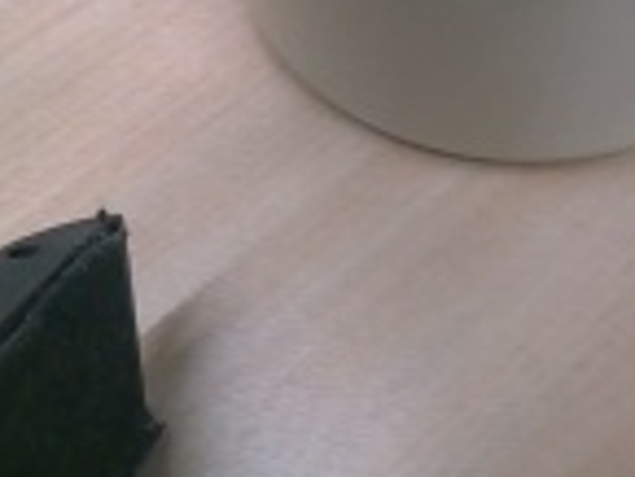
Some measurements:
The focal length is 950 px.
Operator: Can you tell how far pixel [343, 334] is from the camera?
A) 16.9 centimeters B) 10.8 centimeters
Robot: B) 10.8 centimeters
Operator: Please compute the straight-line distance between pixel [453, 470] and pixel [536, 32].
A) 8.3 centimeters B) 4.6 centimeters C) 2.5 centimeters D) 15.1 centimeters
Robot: B) 4.6 centimeters
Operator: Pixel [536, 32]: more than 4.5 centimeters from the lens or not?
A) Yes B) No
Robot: A) Yes
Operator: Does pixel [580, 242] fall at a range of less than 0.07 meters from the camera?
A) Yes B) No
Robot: B) No
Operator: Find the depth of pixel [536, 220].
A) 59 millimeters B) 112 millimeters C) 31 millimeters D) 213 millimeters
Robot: B) 112 millimeters
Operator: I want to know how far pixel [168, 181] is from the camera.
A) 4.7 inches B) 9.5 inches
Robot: A) 4.7 inches
